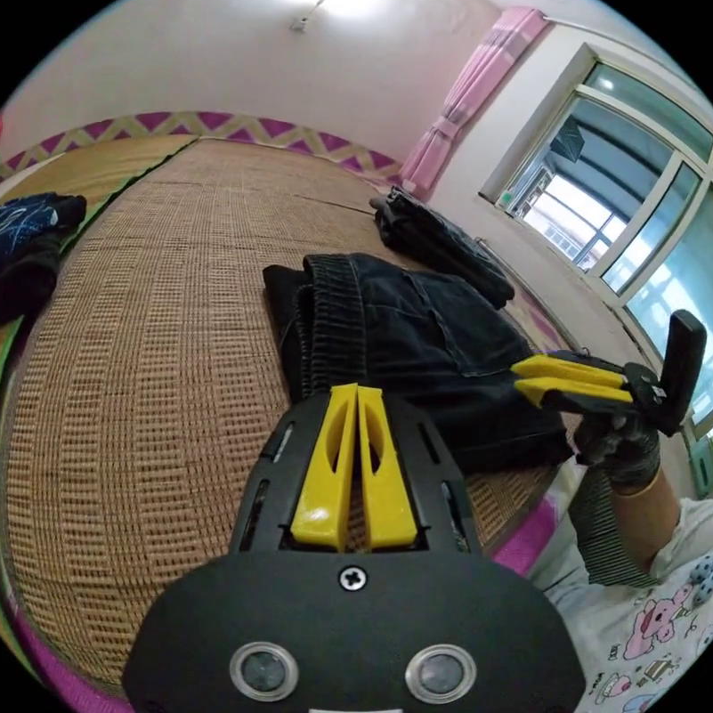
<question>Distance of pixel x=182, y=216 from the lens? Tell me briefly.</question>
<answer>Roughly 28.2cm.</answer>
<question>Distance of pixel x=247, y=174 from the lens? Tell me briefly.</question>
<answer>Roughly 53.4cm.</answer>
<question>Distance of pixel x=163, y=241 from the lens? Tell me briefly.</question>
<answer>Roughly 23.2cm.</answer>
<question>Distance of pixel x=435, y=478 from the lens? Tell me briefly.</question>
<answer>Roughly 7.1cm.</answer>
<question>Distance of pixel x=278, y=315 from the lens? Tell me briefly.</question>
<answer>Roughly 21.2cm.</answer>
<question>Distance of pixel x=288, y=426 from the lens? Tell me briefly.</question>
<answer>Roughly 9.4cm.</answer>
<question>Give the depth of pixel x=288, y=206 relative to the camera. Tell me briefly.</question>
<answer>44.1cm.</answer>
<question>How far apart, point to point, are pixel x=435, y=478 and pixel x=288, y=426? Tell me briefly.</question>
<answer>Roughly 5.8cm in a straight line.</answer>
